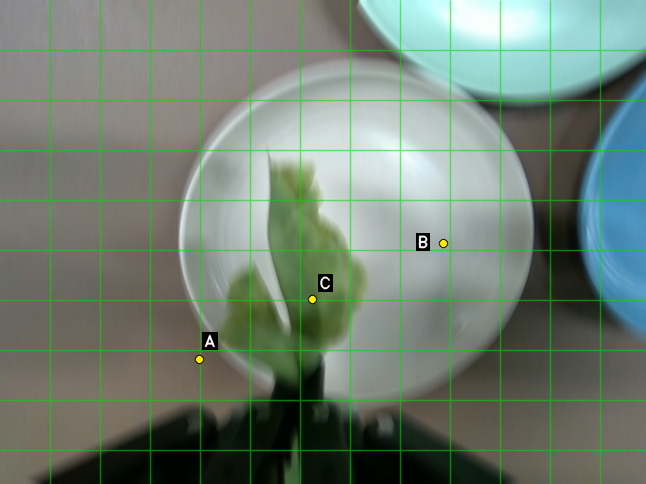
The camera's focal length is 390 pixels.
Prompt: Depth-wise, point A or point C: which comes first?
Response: point C

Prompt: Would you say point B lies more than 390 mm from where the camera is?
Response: Nope.

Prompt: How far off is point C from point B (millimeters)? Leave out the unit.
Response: 125

